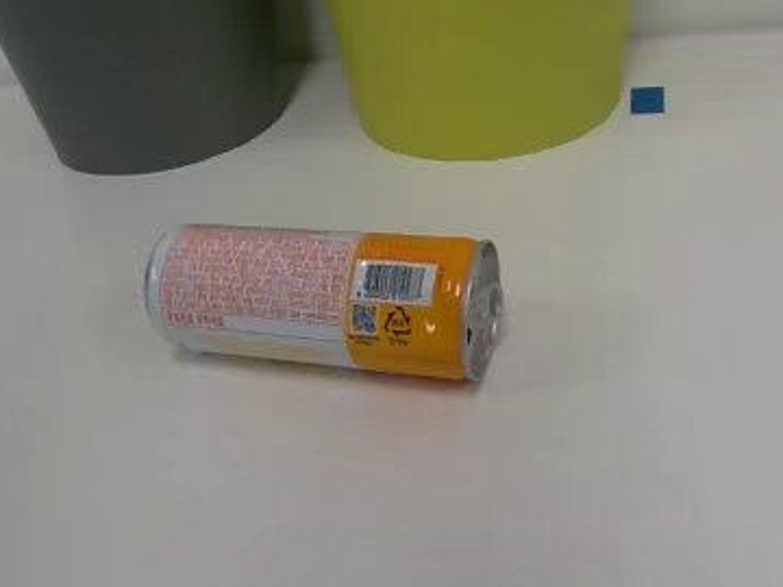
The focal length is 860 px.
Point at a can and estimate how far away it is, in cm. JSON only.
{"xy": [396, 305], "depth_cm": 30.3}
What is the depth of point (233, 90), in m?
0.510
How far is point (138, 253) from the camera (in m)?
0.444
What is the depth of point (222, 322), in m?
0.329
